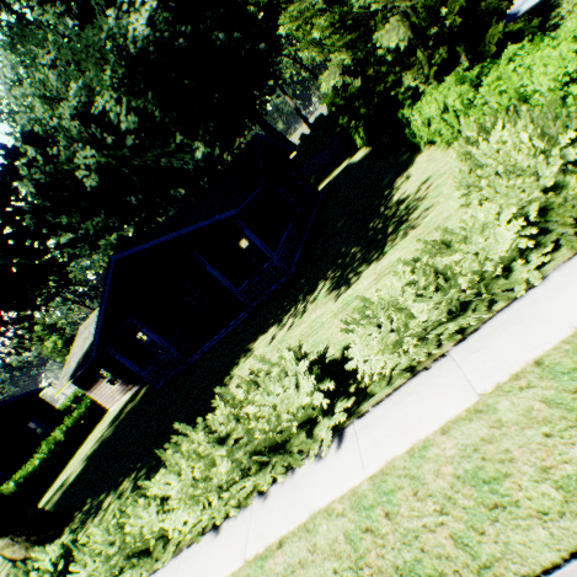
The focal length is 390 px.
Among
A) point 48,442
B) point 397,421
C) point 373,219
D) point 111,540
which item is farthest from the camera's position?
point 48,442

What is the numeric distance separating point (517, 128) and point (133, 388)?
92.8ft

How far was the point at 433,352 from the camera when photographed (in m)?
5.45

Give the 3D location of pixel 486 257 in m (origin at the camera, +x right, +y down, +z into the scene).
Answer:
(2.75, -0.41, 5.25)

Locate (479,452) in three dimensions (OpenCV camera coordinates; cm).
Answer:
(199, 170, 379)

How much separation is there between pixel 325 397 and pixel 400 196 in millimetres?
9773

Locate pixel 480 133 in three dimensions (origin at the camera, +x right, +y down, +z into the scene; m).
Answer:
(3.67, -2.91, 7.43)

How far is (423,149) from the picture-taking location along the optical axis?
16476 mm

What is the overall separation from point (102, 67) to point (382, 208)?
18.9 m

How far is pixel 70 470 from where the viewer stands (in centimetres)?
2381

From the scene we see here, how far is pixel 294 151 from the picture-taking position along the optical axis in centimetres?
3068

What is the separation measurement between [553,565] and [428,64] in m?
15.6

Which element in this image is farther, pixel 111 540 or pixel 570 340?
pixel 111 540

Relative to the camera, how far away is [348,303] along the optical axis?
9985 mm

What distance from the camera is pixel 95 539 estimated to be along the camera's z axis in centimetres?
764

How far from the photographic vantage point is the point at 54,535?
14.4m

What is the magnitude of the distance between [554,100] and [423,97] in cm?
905

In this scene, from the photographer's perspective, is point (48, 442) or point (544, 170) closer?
point (544, 170)

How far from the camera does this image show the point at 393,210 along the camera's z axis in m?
13.2

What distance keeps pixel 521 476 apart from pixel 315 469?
123 inches

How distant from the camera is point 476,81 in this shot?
9.60 metres

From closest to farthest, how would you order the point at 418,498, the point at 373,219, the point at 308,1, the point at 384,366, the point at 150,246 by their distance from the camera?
1. the point at 418,498
2. the point at 384,366
3. the point at 373,219
4. the point at 150,246
5. the point at 308,1

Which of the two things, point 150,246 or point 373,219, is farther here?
point 150,246
